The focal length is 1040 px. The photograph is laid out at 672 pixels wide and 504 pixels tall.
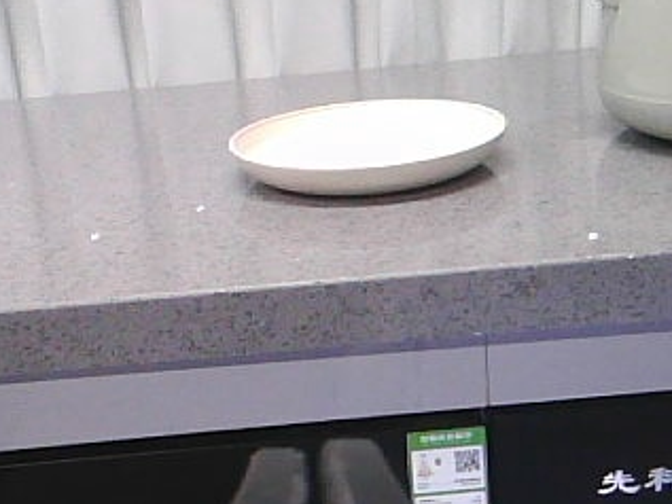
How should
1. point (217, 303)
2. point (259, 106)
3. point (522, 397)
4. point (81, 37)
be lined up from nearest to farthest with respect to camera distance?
1. point (217, 303)
2. point (522, 397)
3. point (259, 106)
4. point (81, 37)

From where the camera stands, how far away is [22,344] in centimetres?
56.1

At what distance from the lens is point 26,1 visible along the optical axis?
1144 mm

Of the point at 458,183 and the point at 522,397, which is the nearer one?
the point at 522,397

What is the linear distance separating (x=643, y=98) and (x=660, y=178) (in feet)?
0.228

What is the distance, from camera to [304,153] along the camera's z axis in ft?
2.567

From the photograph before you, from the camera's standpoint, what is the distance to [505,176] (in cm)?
70.7

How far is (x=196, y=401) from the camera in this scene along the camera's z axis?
1.913ft

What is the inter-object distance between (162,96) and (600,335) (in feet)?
2.122

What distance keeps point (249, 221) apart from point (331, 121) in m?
0.183

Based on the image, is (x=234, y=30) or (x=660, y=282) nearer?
(x=660, y=282)

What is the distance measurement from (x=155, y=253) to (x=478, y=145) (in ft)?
0.718

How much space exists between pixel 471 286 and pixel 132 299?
0.178 meters

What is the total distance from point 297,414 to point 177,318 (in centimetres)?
8.9

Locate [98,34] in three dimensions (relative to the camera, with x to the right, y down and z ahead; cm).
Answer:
(-25.7, -23.5, 114.2)

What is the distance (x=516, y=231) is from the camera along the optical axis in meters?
0.602

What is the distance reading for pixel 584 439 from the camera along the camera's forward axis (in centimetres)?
60.5

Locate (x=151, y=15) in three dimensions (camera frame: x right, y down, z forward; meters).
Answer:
(-0.198, -0.253, 1.134)

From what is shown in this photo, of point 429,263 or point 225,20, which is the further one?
point 225,20

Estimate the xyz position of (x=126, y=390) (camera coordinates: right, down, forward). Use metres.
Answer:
(-0.115, 0.076, 0.579)

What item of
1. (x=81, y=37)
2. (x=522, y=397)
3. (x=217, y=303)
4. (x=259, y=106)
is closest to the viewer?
(x=217, y=303)

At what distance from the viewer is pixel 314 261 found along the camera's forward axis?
587mm

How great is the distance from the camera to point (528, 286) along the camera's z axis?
1.833ft
